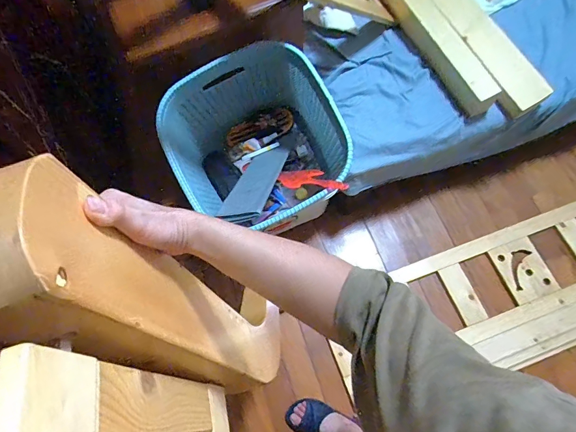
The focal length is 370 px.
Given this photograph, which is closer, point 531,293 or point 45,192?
point 45,192

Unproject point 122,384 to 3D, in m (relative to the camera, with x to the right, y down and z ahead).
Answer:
(-0.136, 0.138, 0.302)

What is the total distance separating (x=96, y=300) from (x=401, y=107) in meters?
1.101

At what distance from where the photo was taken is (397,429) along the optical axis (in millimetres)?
241

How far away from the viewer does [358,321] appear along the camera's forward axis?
0.321m

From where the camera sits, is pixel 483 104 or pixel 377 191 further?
pixel 377 191

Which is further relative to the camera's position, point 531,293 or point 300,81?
point 531,293

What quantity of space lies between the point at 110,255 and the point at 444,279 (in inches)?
47.25

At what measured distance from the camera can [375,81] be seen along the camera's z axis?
3.977ft

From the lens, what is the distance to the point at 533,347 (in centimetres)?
116.7

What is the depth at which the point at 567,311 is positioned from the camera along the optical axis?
3.916 ft

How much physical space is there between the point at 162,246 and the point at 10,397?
0.157 m

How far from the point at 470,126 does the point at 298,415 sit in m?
1.015

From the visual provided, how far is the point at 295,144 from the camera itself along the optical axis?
3.778 feet

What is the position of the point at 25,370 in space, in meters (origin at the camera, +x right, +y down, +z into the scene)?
(-0.156, 0.092, 0.218)

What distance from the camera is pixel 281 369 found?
1.173 m

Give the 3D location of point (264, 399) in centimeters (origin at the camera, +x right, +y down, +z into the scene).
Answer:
(-7.4, 57.4, 114.8)

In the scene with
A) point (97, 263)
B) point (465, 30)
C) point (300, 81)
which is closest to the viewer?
point (97, 263)

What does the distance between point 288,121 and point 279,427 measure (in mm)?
929

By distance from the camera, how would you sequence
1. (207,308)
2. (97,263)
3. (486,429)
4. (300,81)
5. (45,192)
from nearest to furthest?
(486,429) → (45,192) → (97,263) → (207,308) → (300,81)

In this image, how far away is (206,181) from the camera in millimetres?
1035

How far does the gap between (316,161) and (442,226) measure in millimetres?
550

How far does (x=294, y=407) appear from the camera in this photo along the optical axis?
1.123 m
